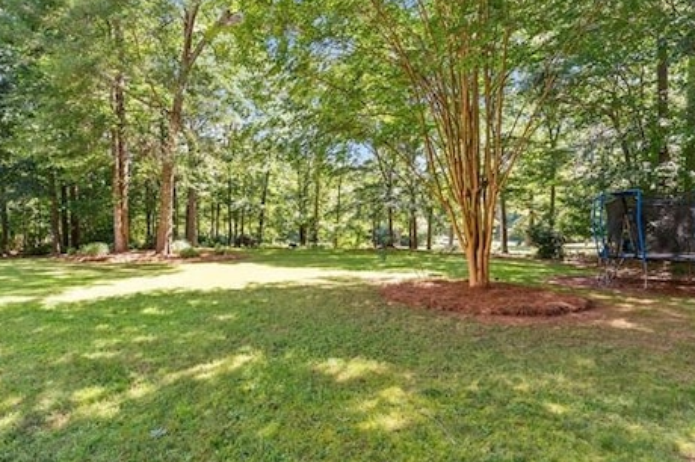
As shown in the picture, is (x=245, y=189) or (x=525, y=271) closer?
(x=525, y=271)

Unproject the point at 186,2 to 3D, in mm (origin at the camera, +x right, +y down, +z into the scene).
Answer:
(-4385, -6229, 10914)

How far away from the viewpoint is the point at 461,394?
109 inches

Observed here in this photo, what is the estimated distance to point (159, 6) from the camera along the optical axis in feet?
34.3

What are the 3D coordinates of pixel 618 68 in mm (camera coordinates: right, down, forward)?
(5559, -3347, 8536)

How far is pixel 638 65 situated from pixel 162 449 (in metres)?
10.7

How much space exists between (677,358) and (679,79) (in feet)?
28.1

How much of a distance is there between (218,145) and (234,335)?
9919 mm

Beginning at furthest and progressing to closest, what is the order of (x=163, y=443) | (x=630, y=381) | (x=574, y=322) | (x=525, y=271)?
(x=525, y=271) > (x=574, y=322) > (x=630, y=381) > (x=163, y=443)

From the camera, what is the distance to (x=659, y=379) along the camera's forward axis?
9.83 ft

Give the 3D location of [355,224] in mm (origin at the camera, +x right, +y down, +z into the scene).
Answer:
(371, -350, 19861)

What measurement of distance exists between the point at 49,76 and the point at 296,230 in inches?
507

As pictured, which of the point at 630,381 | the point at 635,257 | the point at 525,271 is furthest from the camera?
the point at 525,271

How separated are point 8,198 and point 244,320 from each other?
1356 centimetres

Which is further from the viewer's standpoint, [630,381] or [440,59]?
[440,59]

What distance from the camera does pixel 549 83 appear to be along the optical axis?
576cm

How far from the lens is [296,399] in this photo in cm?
268

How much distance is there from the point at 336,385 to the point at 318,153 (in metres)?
4.99

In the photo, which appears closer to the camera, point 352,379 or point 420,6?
point 352,379

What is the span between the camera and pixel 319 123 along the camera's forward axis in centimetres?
654

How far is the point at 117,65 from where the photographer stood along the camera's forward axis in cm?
1014

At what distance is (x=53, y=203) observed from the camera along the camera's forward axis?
46.5ft

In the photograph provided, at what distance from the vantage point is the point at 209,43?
11.5 metres
